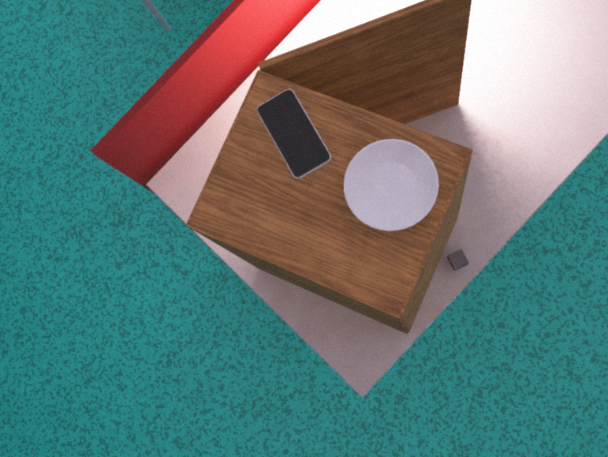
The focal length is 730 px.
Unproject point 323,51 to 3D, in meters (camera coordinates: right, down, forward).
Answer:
(0.034, -0.308, 1.275)

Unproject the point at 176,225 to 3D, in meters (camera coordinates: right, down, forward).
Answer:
(-0.468, -0.012, 2.676)

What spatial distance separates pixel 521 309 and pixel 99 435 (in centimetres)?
152.4

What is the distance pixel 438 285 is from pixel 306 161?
627 mm

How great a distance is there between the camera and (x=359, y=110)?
1.221 m

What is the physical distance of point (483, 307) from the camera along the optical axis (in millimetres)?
2447

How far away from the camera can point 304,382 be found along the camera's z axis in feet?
8.191

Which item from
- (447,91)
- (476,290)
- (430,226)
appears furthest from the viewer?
(476,290)

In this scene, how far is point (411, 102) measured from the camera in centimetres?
165.0

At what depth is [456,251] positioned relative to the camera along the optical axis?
1672 millimetres

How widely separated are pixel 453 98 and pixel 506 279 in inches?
36.92

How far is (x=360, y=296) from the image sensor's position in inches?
45.83

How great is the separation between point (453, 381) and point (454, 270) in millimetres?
857

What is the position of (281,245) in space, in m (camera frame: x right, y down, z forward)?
(-0.038, 0.027, 1.201)

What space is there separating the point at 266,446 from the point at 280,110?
5.115 feet

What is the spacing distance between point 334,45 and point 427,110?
0.530 metres

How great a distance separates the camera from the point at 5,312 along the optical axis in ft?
8.928

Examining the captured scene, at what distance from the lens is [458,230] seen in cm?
171.5

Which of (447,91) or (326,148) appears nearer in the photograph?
(326,148)

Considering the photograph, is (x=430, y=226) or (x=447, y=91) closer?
(x=430, y=226)

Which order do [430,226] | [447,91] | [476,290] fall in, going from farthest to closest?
[476,290] > [447,91] > [430,226]

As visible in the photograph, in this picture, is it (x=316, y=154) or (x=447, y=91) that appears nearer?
(x=316, y=154)

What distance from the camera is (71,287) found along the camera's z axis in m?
2.697
